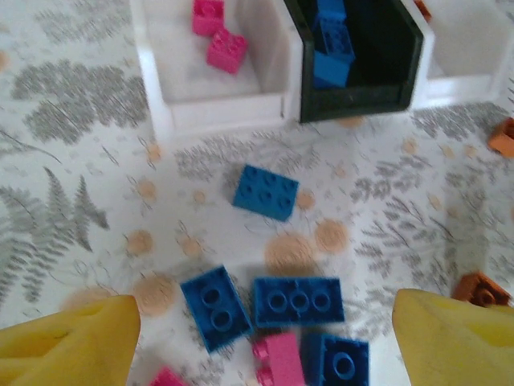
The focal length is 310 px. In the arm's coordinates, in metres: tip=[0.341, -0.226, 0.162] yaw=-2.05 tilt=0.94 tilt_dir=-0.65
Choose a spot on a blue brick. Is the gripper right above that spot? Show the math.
Blue brick: at (222, 319)
Going straight down, the gripper lands at: (223, 331)
Gap right in the image ≈ -0.001 m
Gap up in the image ≈ 0.007 m
Image right, in the arm's axes = (cos(yaw), sin(yaw)) = (cos(-2.05), sin(-2.05)) = (-0.461, -0.887)
Image up, in the arm's axes = (-sin(yaw), cos(yaw)) = (0.887, -0.461)
Move = gap right × image right + gap up × image up = -0.001 × (-0.461, -0.887) + 0.007 × (0.887, -0.461) = (0.007, -0.002) m
Goal = tip + move = (0.341, -0.226) + (0.007, -0.002) = (0.348, -0.228) m
Distance to move = √(0.007² + (-0.002)²) = 0.007 m
Lined up (within 0.02 m)? 0.007 < 0.02, so yes
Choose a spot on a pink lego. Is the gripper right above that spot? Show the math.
Pink lego: at (227, 47)
Going straight down, the gripper lands at: (223, 331)
Gap right in the image ≈ -0.007 m
Gap up in the image ≈ 0.251 m
Image right, in the arm's axes = (cos(yaw), sin(yaw)) = (cos(-2.05), sin(-2.05)) = (-0.461, -0.887)
Image up, in the arm's axes = (-sin(yaw), cos(yaw)) = (0.887, -0.461)
Move = gap right × image right + gap up × image up = -0.007 × (-0.461, -0.887) + 0.251 × (0.887, -0.461) = (0.226, -0.110) m
Goal = tip + move = (0.341, -0.226) + (0.226, -0.110) = (0.567, -0.336) m
Distance to move = √(0.226² + (-0.110)²) = 0.251 m
Lined up (within 0.02 m)? 0.251 ≥ 0.02, so no
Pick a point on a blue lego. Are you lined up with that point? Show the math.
Blue lego: at (267, 193)
Going straight down, the gripper lands at: (223, 331)
Gap right in the image ≈ 0.030 m
Gap up in the image ≈ 0.100 m
Image right, in the arm's axes = (cos(yaw), sin(yaw)) = (cos(-2.05), sin(-2.05)) = (-0.461, -0.887)
Image up, in the arm's axes = (-sin(yaw), cos(yaw)) = (0.887, -0.461)
Move = gap right × image right + gap up × image up = 0.030 × (-0.461, -0.887) + 0.100 × (0.887, -0.461) = (0.075, -0.073) m
Goal = tip + move = (0.341, -0.226) + (0.075, -0.073) = (0.416, -0.299) m
Distance to move = √(0.075² + (-0.073)²) = 0.105 m
Lined up (within 0.02 m)? 0.105 ≥ 0.02, so no
